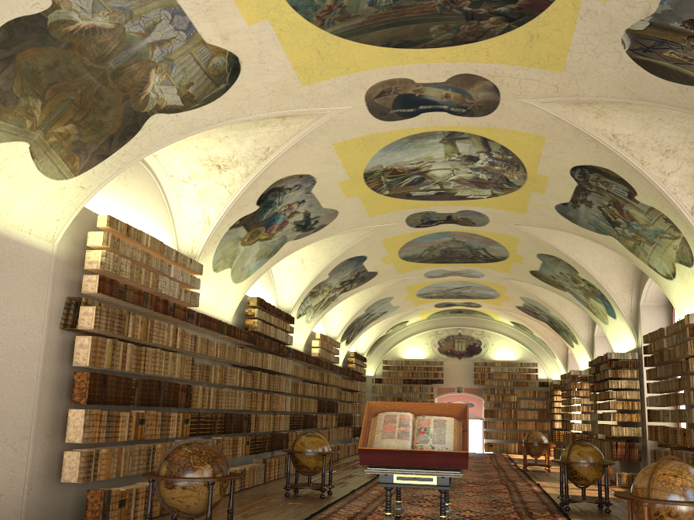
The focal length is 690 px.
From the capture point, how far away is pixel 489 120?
43.4 feet

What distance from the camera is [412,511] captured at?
12985 millimetres

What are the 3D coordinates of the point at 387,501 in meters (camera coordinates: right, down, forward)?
(0.47, 2.83, 7.95)

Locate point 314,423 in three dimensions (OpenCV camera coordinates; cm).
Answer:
(-117, 596, 2488)

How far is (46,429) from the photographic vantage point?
10.3 meters

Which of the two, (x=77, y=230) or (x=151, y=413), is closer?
(x=77, y=230)

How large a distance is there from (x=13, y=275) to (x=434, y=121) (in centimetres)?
805

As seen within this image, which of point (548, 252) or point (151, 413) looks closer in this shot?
point (151, 413)

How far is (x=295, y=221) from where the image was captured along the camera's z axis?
17.3 metres

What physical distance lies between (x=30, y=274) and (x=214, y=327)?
5774 millimetres

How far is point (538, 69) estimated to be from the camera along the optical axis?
36.1ft

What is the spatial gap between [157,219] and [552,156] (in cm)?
819

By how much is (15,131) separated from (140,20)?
2.13 meters

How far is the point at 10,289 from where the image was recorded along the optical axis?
9396 millimetres

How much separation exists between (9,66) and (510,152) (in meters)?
9.84

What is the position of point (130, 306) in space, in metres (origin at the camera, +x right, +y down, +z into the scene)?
(-3.78, 0.82, 12.01)

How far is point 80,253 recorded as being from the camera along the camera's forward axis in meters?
11.3

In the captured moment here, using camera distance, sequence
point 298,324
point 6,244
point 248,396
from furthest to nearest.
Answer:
point 298,324
point 248,396
point 6,244

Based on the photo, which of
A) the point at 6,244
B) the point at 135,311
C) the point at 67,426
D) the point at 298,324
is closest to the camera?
the point at 6,244

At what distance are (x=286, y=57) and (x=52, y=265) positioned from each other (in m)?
4.75

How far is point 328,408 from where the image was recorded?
27263 millimetres

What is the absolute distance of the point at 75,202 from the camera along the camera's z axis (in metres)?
10.5

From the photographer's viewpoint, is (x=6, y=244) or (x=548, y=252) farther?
(x=548, y=252)
